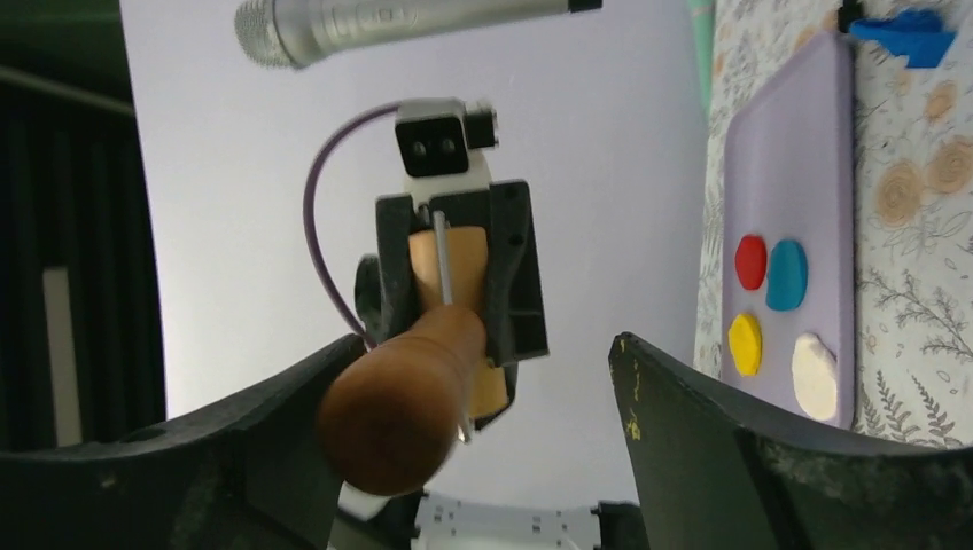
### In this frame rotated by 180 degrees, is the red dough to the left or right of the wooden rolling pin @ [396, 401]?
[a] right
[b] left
[b]

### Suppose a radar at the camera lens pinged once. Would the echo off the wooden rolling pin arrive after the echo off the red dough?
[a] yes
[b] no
[b]

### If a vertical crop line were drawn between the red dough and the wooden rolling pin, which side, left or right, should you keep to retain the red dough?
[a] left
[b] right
[b]

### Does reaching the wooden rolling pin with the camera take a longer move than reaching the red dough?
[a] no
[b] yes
[a]

